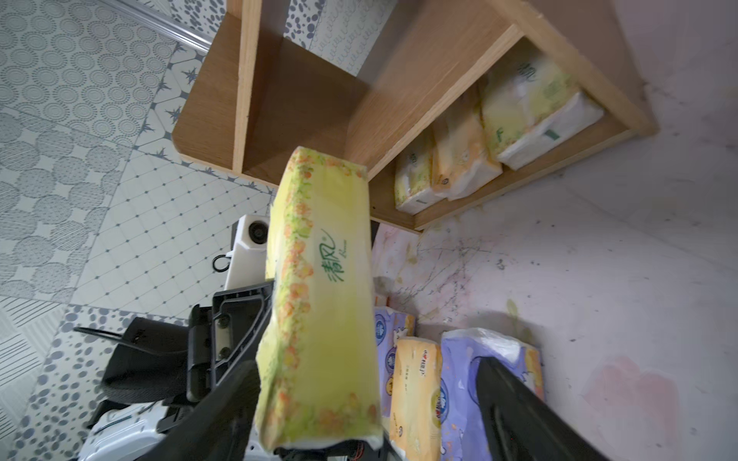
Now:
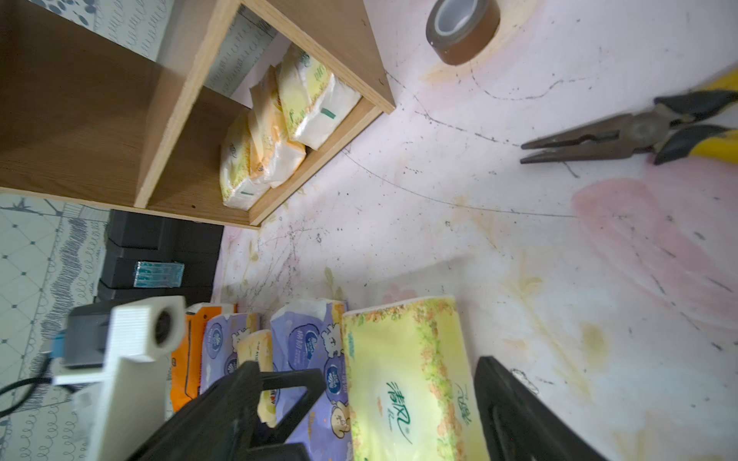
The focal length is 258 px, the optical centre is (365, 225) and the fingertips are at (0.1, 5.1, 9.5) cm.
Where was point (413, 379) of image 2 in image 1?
out of view
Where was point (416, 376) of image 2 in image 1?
out of view
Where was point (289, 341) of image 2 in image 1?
[470, 368]
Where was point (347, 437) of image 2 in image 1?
out of view
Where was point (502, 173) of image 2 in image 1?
out of view
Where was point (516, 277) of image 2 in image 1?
out of view
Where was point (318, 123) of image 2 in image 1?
[535, 144]
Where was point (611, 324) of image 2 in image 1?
out of view
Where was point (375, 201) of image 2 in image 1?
[603, 244]
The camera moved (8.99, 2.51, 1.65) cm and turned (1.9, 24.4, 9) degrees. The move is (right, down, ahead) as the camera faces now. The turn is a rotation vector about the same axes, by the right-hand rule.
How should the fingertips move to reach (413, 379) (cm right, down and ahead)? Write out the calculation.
Match in image 1: out of view, so can't triangulate
Depth: about 16.9 cm
Right of the camera: about 3.1 cm
Down from the camera: about 9.4 cm
From the fingertips = (right, down, depth) - fingertips = (3.1, 9.4, 16.9) - (0.1, 5.1, 9.5) = (3.0, 4.3, 7.4) cm
Is that point where the fingertips would close? no
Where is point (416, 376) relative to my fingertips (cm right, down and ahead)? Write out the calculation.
Match in image 1: out of view, so can't triangulate
Depth: about 16.8 cm
Right of the camera: about 3.3 cm
Down from the camera: about 9.2 cm
From the fingertips = (right, down, depth) - fingertips = (3.3, 9.2, 16.8) - (0.1, 5.1, 9.5) = (3.2, 4.1, 7.3) cm
Is that point where the fingertips would close? no
